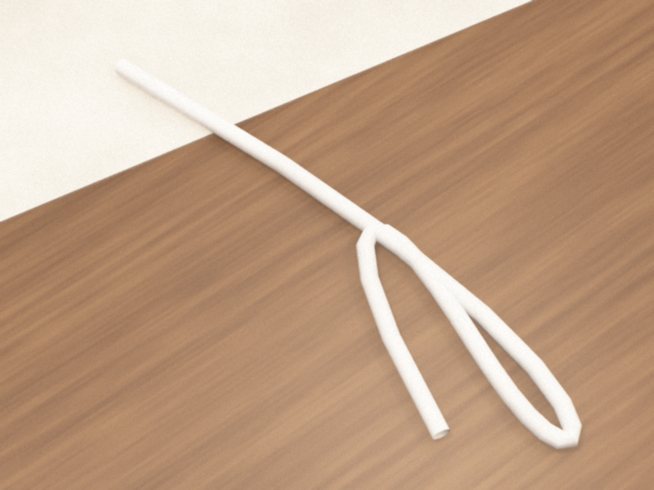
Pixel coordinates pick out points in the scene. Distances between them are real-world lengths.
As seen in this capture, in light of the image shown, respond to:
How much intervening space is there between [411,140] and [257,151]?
44 mm

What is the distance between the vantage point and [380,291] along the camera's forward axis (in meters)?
0.351

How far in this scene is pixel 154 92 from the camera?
38.3 cm

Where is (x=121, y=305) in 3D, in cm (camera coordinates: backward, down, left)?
(-35.4, 1.6, 5.4)

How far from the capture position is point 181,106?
14.95 inches

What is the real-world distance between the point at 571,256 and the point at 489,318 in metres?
0.033

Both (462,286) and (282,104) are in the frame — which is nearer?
(462,286)

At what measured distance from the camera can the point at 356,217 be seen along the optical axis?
362 mm

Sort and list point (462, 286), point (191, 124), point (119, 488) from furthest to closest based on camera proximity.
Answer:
point (191, 124) > point (462, 286) > point (119, 488)

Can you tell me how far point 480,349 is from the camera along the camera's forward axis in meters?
0.343

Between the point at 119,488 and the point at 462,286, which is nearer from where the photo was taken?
the point at 119,488

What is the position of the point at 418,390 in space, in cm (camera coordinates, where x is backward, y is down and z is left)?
(-33.7, 3.6, -2.3)

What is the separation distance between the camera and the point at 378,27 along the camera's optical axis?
0.400 m

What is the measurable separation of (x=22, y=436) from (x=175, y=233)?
68mm

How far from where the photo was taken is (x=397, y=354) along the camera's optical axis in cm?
34.2

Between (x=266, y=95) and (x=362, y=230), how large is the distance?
0.175 ft

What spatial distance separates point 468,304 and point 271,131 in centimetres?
7.8

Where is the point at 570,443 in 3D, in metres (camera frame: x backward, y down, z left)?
(-0.331, 0.048, -0.059)

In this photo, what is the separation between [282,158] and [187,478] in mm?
93

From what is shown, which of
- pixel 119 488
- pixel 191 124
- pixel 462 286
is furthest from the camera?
pixel 191 124

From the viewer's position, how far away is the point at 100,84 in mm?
388

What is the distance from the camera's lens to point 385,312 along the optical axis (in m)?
0.347

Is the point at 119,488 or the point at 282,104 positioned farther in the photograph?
the point at 282,104
